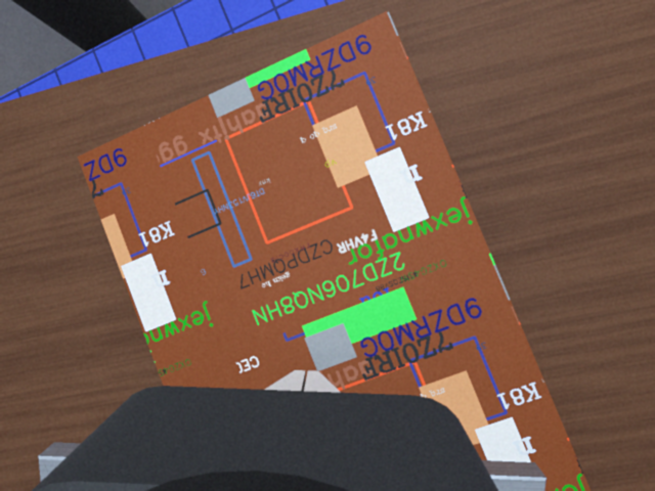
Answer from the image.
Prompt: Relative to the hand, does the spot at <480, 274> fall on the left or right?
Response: right

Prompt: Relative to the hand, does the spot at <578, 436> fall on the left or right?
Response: right

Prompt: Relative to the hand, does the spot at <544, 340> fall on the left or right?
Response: right

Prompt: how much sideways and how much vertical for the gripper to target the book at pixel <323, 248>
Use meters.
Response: right 0.01 and up 0.05

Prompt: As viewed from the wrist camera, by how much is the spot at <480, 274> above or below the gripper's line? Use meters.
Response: up 0.04

